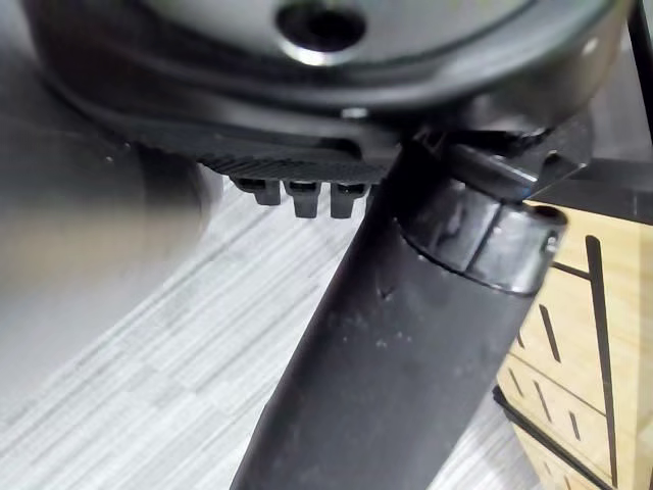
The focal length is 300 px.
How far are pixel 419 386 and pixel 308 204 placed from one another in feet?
0.306

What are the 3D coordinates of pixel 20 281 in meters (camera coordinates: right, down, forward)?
(-0.068, 0.004, 0.064)

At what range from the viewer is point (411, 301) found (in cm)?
5.6

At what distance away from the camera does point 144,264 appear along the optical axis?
11.2 centimetres

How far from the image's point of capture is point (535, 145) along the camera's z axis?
54mm

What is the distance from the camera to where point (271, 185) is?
0.110 m

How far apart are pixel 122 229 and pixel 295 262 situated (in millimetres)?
723

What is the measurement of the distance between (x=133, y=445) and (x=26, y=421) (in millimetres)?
255

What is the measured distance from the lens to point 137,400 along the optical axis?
0.799 metres

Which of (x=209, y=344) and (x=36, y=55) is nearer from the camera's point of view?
(x=36, y=55)

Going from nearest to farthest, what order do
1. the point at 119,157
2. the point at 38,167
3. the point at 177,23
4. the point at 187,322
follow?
1. the point at 177,23
2. the point at 38,167
3. the point at 119,157
4. the point at 187,322

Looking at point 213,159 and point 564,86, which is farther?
point 213,159

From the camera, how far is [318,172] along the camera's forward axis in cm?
7.8

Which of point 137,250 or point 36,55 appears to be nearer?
point 36,55

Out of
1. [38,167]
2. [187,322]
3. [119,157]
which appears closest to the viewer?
[38,167]

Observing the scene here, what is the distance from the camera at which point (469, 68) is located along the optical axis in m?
0.041

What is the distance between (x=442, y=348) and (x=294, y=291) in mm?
794

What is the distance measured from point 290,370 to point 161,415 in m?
0.973

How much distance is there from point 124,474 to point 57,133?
112.9cm

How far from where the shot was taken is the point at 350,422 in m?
0.059

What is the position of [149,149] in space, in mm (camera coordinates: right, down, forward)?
(-61, -36, 98)

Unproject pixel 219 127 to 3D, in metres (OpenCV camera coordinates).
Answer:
(-0.020, -0.023, 0.052)

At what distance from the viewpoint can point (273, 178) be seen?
8.9cm
